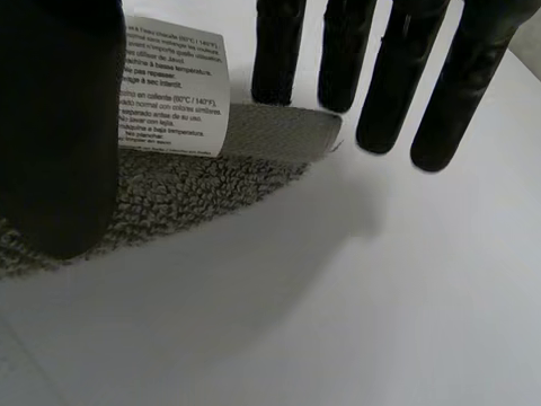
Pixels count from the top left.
Of the two, the spot at pixel <135, 296> and the spot at pixel <275, 288>, which is closest to the camera?
the spot at pixel <135, 296>
Based on this photo, what's the distance between the spot at pixel <365, 315> and the spot at pixel <135, 296> in millimeters? No need to be exact.
82 millimetres
Which one is closer to the lens, the spot at pixel <242, 69> or the spot at pixel <521, 231>, in this image?
the spot at pixel <242, 69>
Distance of the spot at pixel <469, 315> relative to the spot at pixel <275, 288> in millimeters? No need to be exact.
96 millimetres
Is the spot at pixel <290, 284> less than 300 millimetres out from the lens? Reply YES or NO.
YES
From the spot at pixel <242, 69>, how far is the spot at pixel <521, 231> in millimeters? No need to be exact.
182 millimetres
